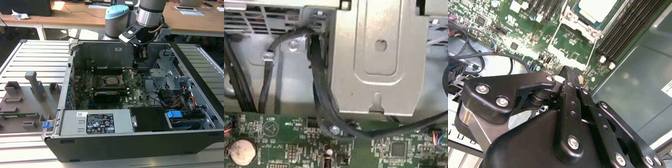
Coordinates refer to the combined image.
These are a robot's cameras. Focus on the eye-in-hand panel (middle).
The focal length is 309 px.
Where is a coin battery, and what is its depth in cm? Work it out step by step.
Position in the image: (241, 150)
Endpoints: (233, 161), (252, 142)
Size in the image = sqrt((252 - 233)^2 + (161 - 142)^2) = 27 px
Actual size: about 2.1 cm
Distance = focal length * actual size / size in the image = 309 * 2.1 / 27 = 24.0 cm
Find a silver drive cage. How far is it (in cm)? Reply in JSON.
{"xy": [380, 38], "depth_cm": 15.8}
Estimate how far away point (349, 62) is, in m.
0.158
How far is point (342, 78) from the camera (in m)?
0.159
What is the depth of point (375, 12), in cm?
15.7
